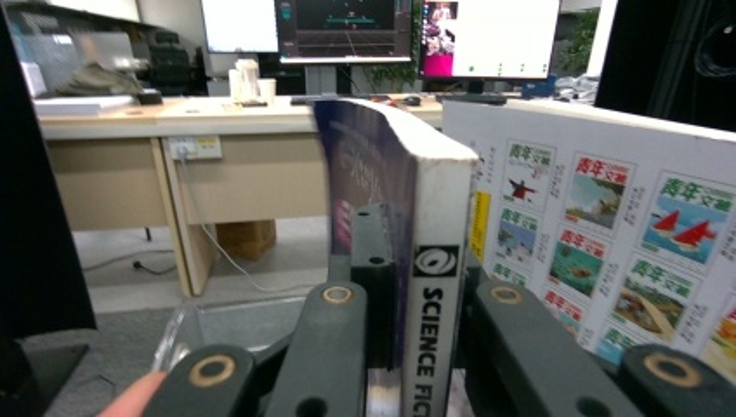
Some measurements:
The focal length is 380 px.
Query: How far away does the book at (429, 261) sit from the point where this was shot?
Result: It's about 0.062 meters away.
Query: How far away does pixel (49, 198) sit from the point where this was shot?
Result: It's about 0.969 meters away.
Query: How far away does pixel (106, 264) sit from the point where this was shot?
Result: It's about 1.768 meters away.
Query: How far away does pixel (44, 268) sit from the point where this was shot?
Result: It's about 1.035 meters away.
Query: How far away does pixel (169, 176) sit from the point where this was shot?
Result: It's about 1.335 meters away.
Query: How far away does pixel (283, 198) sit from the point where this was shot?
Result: It's about 1.456 meters away.
